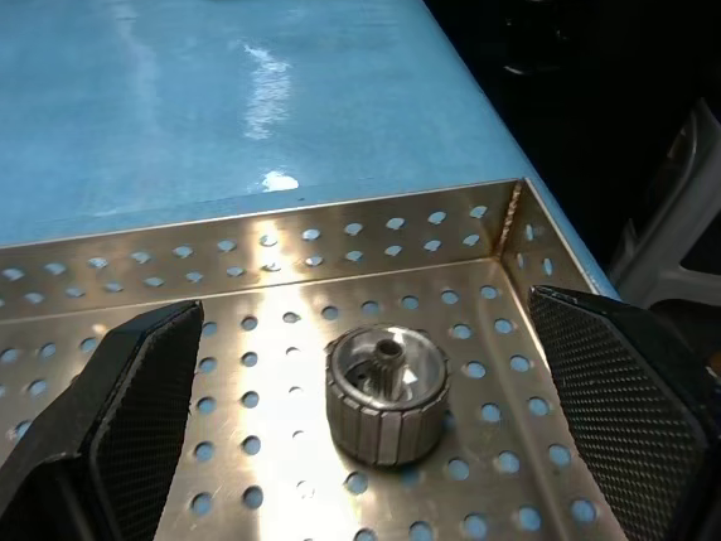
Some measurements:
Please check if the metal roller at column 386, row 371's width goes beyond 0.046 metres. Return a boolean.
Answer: false
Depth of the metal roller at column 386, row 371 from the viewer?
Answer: 0.149 metres
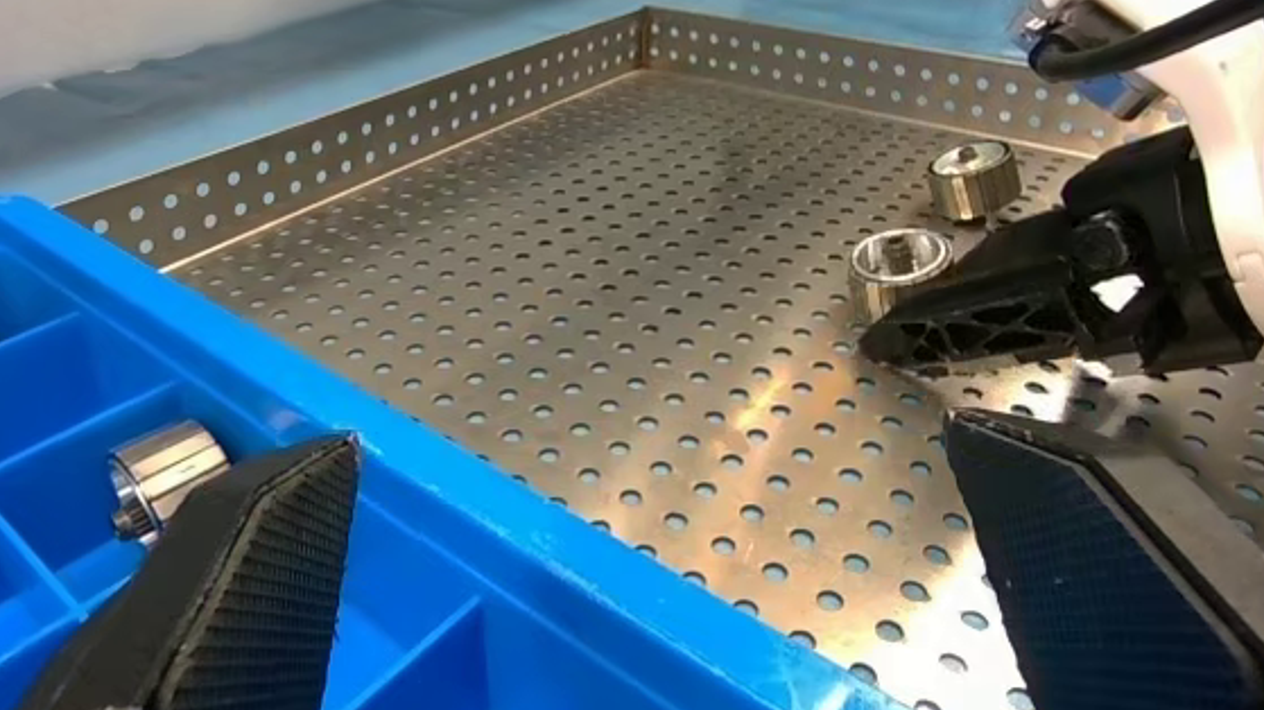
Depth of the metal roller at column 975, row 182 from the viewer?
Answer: 0.413 metres
